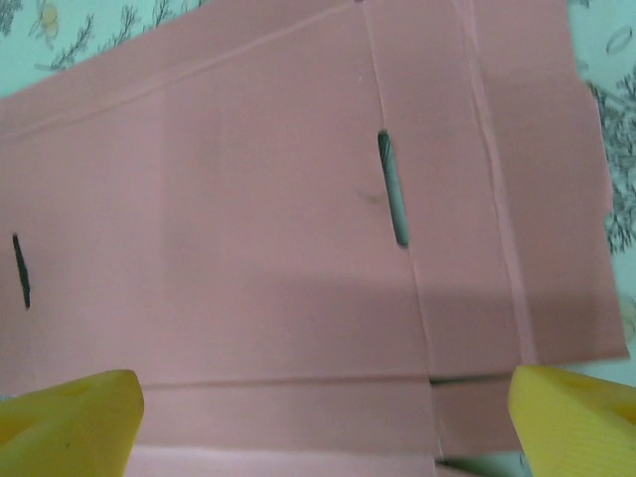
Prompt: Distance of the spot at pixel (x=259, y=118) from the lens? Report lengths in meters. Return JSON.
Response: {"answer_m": 0.151}

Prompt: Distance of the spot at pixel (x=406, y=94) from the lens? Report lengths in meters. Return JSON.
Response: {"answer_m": 0.131}

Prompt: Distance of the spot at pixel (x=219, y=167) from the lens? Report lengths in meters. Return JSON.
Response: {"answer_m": 0.159}

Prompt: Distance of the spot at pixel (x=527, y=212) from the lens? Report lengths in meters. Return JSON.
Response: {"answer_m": 0.121}

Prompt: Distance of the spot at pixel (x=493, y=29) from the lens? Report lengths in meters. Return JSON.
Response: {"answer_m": 0.121}

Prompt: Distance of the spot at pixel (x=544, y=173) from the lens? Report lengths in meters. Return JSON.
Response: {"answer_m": 0.119}

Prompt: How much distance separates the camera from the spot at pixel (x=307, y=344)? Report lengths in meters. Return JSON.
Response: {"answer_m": 0.151}

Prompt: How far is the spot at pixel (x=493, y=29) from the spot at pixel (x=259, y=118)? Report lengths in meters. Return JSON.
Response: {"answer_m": 0.086}

